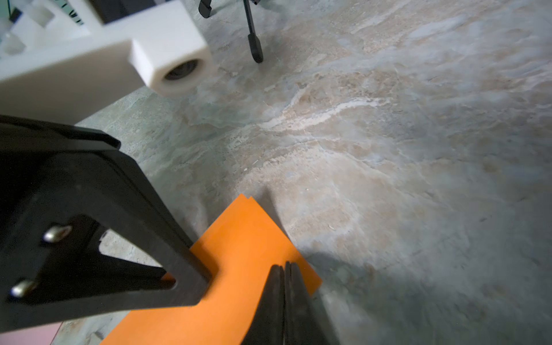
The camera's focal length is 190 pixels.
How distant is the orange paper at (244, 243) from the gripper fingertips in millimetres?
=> 27
